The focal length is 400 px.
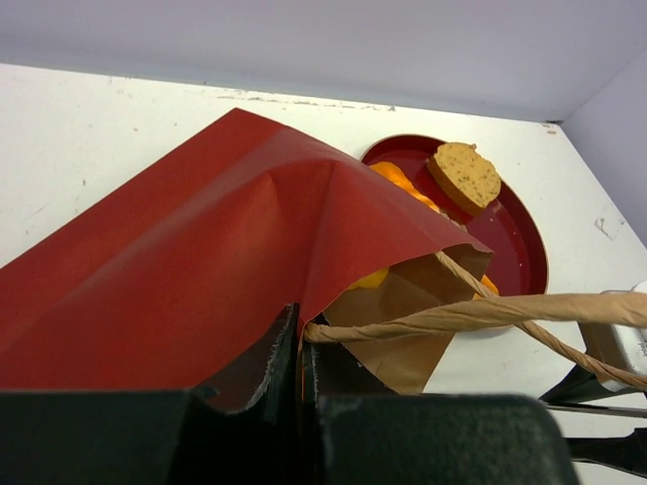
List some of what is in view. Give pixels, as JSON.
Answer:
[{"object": "cord handle", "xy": [455, 315]}]

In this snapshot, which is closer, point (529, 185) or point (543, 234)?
point (543, 234)

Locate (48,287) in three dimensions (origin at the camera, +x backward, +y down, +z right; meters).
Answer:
(-0.280, 0.030, -0.203)

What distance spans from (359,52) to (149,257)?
0.466 m

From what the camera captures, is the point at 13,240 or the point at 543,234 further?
the point at 543,234

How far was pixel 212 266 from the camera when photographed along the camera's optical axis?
0.240 m

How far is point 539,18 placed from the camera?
1.999 feet

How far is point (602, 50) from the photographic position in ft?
2.334

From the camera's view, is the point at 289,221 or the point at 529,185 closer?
the point at 289,221

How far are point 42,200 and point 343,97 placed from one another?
455mm

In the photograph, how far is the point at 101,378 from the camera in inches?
8.59

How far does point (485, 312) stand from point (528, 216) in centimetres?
55.1

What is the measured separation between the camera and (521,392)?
449 mm

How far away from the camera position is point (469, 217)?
569 mm

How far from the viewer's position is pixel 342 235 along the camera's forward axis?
0.165 metres

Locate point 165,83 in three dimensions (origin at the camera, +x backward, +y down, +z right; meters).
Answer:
(-0.492, -0.205, -0.208)

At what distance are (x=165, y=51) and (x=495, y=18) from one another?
18.89 inches

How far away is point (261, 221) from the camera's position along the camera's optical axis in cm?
24.7
